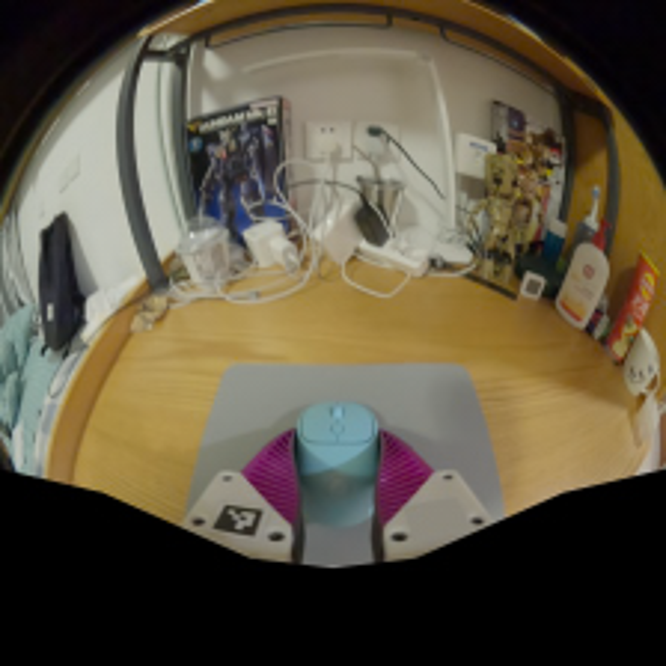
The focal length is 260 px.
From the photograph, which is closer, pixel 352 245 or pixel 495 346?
pixel 495 346

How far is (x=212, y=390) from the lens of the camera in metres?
0.25

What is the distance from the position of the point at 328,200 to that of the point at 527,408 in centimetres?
49.4

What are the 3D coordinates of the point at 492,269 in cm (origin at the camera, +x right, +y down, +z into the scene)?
(27.9, -11.1, 38.7)

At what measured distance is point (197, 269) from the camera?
1.199 feet

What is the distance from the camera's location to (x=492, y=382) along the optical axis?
243 mm

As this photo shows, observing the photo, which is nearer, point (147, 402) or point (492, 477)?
point (492, 477)

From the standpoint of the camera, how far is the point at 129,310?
32.2 cm

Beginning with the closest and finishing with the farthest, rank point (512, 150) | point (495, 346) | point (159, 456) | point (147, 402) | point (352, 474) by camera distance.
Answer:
point (352, 474), point (159, 456), point (147, 402), point (495, 346), point (512, 150)

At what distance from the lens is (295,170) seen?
17.39 inches

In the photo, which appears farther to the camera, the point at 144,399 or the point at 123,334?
the point at 123,334

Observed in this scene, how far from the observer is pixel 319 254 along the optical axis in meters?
0.44

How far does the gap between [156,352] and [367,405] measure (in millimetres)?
281

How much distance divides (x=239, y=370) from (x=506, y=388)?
295mm

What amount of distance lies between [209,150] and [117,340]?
0.36 m

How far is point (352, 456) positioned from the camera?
4.76 inches

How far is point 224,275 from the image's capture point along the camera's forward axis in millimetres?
394

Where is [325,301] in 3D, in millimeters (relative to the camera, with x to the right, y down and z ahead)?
(-11, -41, 352)

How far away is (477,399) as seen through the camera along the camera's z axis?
0.23 metres

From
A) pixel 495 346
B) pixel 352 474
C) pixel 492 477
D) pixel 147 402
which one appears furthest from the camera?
pixel 495 346

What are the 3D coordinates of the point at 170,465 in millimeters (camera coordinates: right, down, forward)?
(-152, 124, 183)

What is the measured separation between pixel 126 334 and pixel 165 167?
0.38 m

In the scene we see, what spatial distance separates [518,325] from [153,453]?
0.48 metres
